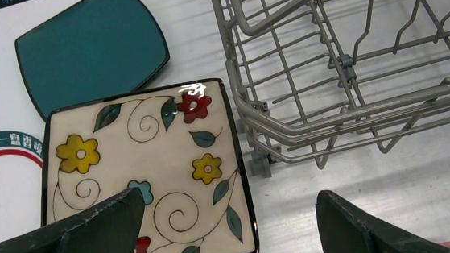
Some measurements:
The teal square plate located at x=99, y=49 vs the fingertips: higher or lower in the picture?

higher

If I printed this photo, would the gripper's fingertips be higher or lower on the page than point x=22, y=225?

higher

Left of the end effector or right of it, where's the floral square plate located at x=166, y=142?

left

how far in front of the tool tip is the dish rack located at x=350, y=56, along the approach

~228 mm

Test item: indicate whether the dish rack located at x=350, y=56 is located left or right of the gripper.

right

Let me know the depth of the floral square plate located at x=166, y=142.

~353 mm

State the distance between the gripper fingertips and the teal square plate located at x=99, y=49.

~351 mm

